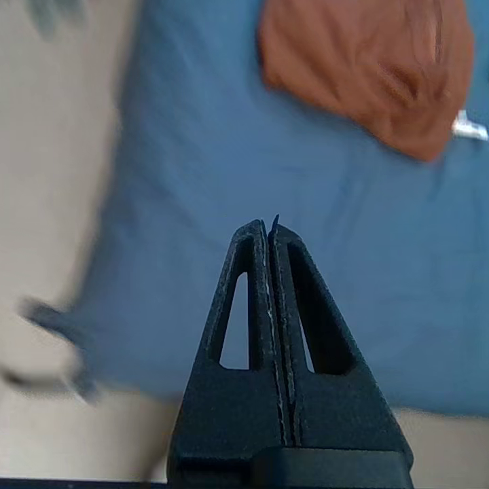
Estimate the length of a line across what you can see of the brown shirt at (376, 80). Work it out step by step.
Physical size ≈ 24.8 cm
Opposite edges: (263, 80), (470, 80)
Size in the image = 470 − 263 = 207 px
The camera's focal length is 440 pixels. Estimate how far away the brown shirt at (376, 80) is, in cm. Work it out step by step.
Distance from the camera = focal length × physical size / size in the image = 440 × 24.8 / 207 = 52.7 cm
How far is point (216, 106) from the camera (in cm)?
48.7
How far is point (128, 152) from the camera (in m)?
0.488
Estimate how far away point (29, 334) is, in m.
1.090
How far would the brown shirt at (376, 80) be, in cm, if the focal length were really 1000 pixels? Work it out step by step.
Distance from the camera = focal length × physical size / size in the image = 1000 × 24.8 / 207 = 119.8 cm
